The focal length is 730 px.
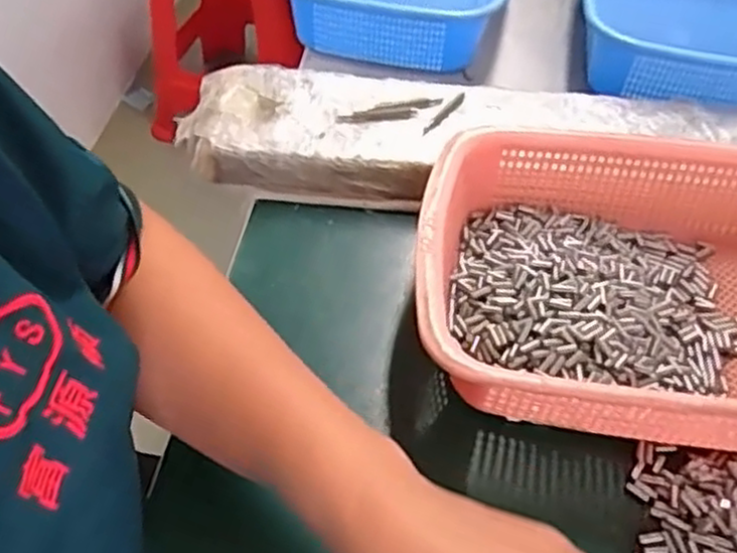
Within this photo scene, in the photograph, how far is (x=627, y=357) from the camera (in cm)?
44.9

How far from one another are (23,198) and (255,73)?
36.4cm

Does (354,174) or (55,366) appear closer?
(55,366)

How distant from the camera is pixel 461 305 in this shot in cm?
47.2

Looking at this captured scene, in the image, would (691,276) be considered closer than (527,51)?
Yes

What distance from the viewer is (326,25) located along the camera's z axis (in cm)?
64.7

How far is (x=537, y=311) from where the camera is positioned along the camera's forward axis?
1.492 ft

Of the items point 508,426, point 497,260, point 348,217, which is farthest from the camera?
point 348,217

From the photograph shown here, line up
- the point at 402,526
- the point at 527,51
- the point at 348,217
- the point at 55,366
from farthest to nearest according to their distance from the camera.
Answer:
the point at 527,51 → the point at 348,217 → the point at 402,526 → the point at 55,366

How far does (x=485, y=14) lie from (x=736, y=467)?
0.388 metres

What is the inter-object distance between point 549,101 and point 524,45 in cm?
14.8

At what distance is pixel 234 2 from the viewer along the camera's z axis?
169.4 cm

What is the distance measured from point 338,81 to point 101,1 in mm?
1064

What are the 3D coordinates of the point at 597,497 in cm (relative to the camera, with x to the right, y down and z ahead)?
(12.8, 12.5, 42.1)

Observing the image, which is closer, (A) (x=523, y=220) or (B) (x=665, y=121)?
(A) (x=523, y=220)

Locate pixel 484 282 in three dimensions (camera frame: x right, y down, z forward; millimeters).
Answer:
(74, 4, 478)

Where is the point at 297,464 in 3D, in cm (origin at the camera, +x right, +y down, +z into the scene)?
(-3.1, 8.1, 31.4)

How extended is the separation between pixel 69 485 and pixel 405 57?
50.8 cm

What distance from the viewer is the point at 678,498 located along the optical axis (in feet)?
1.353

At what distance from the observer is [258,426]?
1.068 feet

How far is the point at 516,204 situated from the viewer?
0.538m

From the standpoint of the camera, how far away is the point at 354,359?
1.561ft

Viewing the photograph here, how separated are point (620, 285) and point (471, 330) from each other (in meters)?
0.103
